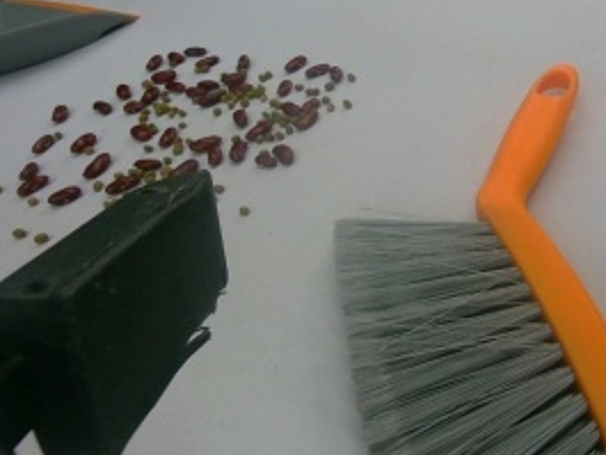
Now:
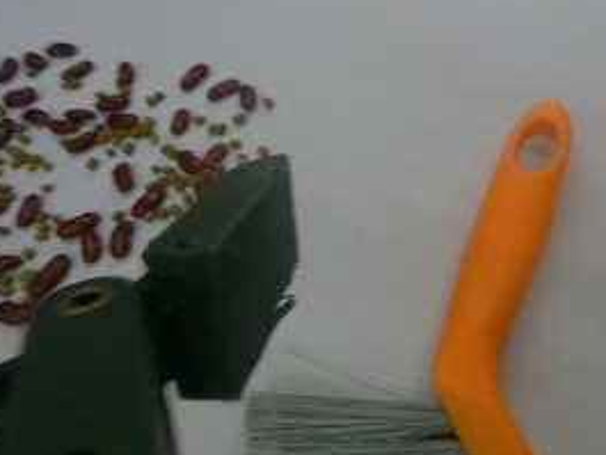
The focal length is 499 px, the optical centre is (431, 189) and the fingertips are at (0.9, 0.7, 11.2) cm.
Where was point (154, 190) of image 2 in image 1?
[262, 125]
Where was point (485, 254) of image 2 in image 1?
[517, 138]
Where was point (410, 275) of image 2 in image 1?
[457, 168]
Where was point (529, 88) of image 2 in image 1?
[546, 63]
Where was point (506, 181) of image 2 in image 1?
[533, 102]
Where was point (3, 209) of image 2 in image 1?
[149, 137]
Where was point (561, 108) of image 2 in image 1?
[572, 67]
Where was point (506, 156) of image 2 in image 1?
[532, 91]
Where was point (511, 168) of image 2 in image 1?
[536, 95]
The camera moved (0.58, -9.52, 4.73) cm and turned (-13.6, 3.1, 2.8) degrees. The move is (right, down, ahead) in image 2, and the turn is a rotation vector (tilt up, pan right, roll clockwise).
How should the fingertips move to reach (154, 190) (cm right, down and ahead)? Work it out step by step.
Same point in image 1: (262, 125)
Lens distortion: small
With the camera's turn undone = (262, 125) rotated by (13.6, -3.1, -2.8) degrees = (214, 6)
Shift in y = 6 - 190 = -184 px
Pixels from centre = 6 - 189 = -183 px
Depth = (focal length * move down - pixels from centre * move ahead) / shift = (499 * (-9.52) - (-183) * 4.73) / (-184) = (-4750.48 - (-865.59)) / (-184) = -3884.89 / (-184) = 21.1 cm
Right of the camera = (x - centre x) * depth / focal length = (154 - 431) * 21.1 / 499 = -11.7 cm
Down from the camera = (y - centre y) * depth / focal length = (190 - 189) * 21.1 / 499 = 0.0 cm
From the fingertips = (right, down, depth) - fingertips = (-11.7, 0.0, 21.1) - (0.9, 0.7, 11.2) = (-12.6, -0.7, 9.9) cm
Between the fingers? no
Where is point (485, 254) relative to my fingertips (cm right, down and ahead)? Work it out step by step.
Same point in image 1: (517, 138)
Lens distortion: small
With the camera's turn undone = (517, 138) rotated by (13.6, -3.1, -2.8) degrees = (488, 10)
Shift in y = 10 - 254 = -244 px
Pixels from centre = 10 - 189 = -179 px
Depth = (focal length * move down - pixels from centre * move ahead) / shift = (499 * (-9.52) - (-179) * 4.73) / (-244) = (-4750.48 - (-846.67)) / (-244) = -3903.81 / (-244) = 16.0 cm
Right of the camera = (x - centre x) * depth / focal length = (485 - 431) * 16.0 / 499 = 1.7 cm
Down from the camera = (y - centre y) * depth / focal length = (254 - 189) * 16.0 / 499 = 2.1 cm
From the fingertips = (right, down, depth) - fingertips = (1.7, 2.1, 16.0) - (0.9, 0.7, 11.2) = (0.8, 1.4, 4.8) cm
Between the fingers? no
